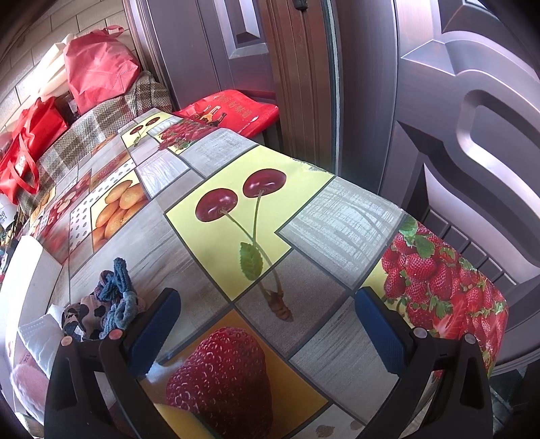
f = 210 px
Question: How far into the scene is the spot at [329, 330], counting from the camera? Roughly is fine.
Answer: about 0.10 m

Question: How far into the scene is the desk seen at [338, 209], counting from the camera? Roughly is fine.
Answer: about 0.15 m

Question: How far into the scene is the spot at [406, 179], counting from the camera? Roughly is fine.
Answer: about 0.34 m

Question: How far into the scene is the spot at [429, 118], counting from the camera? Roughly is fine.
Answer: about 0.22 m

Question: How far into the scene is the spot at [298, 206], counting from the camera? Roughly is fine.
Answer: about 0.16 m

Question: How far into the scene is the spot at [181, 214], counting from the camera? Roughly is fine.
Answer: about 0.18 m

